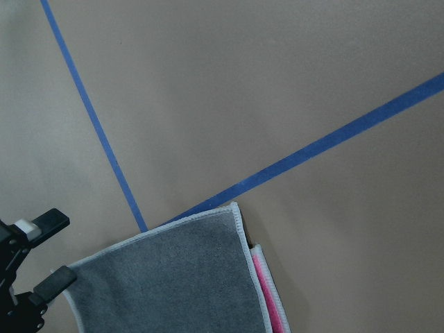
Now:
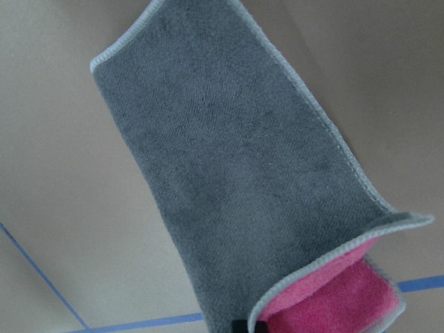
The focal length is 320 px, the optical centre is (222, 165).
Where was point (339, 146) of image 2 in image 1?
out of view
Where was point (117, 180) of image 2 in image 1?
out of view
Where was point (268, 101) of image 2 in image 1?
out of view
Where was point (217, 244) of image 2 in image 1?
out of view
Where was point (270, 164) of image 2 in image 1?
out of view
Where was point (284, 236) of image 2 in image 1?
out of view
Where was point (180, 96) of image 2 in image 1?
out of view
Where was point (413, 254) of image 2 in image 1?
out of view
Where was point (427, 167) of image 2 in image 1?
out of view
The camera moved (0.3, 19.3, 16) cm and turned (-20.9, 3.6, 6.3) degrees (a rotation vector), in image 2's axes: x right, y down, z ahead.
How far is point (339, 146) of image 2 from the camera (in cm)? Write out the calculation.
Match in image 1: out of view, so can't triangulate
Estimated depth ≈ 20.1 cm
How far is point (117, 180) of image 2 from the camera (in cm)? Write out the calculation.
Match in image 1: out of view, so can't triangulate
Estimated depth ≈ 30.3 cm
